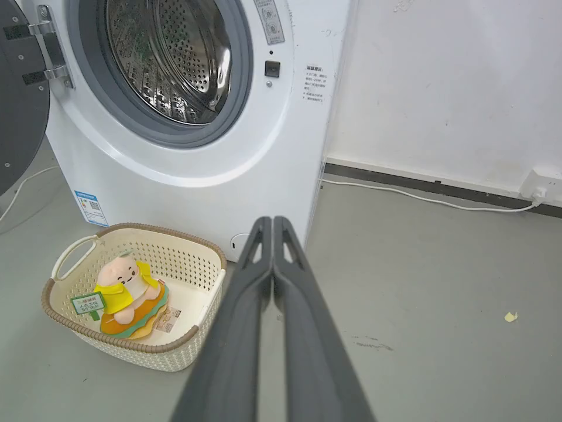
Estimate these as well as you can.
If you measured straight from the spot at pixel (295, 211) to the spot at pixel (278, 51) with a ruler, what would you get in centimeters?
27.6 cm.
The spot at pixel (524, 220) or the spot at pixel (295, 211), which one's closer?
The spot at pixel (295, 211).
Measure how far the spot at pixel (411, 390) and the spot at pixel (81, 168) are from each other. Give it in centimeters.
84.5 cm.
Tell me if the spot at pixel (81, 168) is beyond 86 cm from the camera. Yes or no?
No.
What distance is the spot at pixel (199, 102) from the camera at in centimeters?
86.5 cm.
